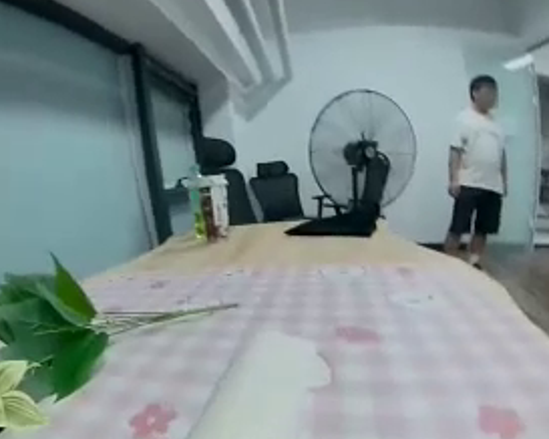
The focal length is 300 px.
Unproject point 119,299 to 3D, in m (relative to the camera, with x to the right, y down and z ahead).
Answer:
(-0.255, 0.123, 0.446)

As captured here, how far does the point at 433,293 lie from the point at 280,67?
3.17m

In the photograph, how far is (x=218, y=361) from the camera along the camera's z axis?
25.4 centimetres

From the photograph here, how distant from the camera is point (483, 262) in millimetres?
2836

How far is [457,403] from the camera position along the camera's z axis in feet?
0.58

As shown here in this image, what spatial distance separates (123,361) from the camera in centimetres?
25.6

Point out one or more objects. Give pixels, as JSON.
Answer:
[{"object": "white glasses case", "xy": [246, 407]}]

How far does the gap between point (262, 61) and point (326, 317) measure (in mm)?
2798

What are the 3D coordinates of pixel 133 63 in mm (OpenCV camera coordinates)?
(-725, -881, 1532)

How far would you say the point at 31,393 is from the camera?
0.19 metres

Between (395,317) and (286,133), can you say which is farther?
(286,133)

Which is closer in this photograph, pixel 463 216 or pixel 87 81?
pixel 87 81

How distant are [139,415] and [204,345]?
11.0cm

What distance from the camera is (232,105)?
249.5cm

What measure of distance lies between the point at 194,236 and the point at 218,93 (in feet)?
5.69

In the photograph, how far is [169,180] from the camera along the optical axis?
1.97m

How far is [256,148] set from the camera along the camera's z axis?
3.39 meters

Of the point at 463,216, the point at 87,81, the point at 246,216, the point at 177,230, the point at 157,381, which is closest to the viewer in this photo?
the point at 157,381
